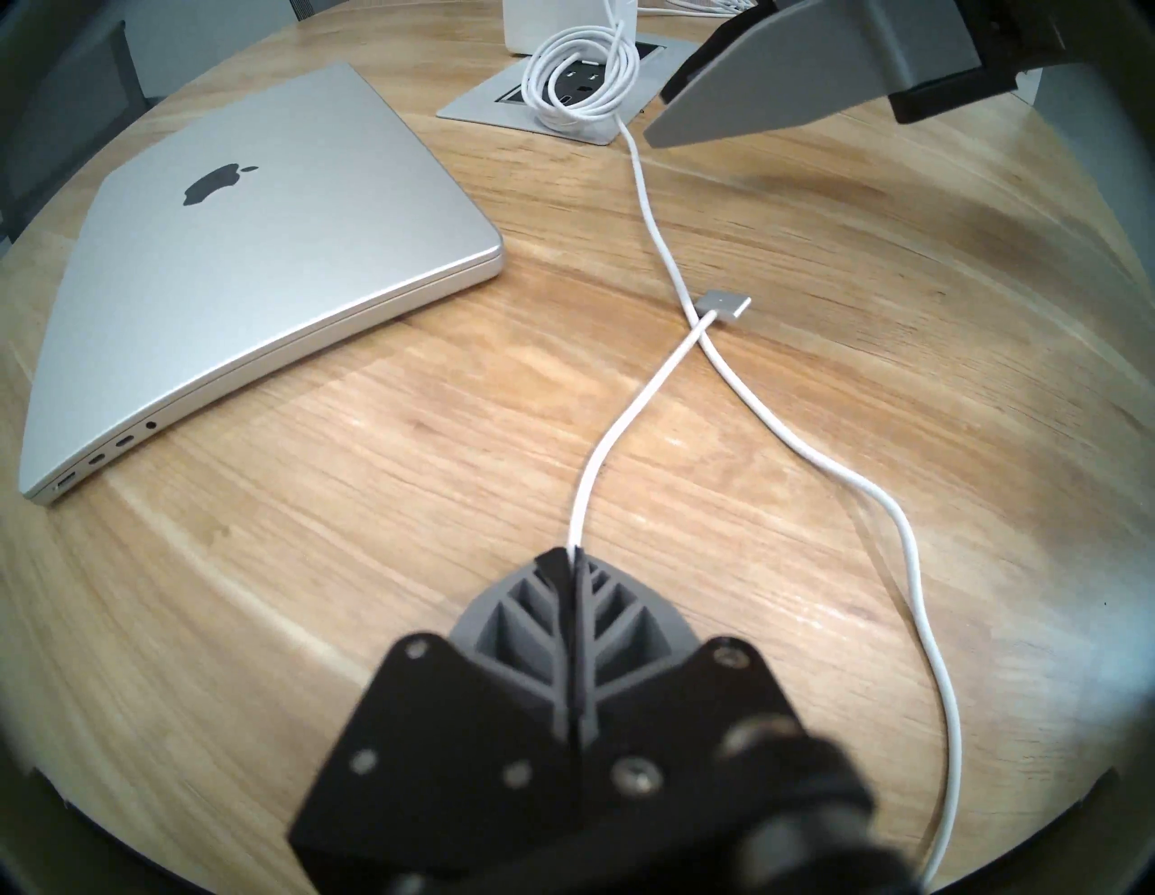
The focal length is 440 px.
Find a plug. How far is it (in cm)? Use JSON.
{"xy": [724, 304], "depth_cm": 16.4}
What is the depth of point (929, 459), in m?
0.139
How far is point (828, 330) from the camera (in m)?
0.167
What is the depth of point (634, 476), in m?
0.135
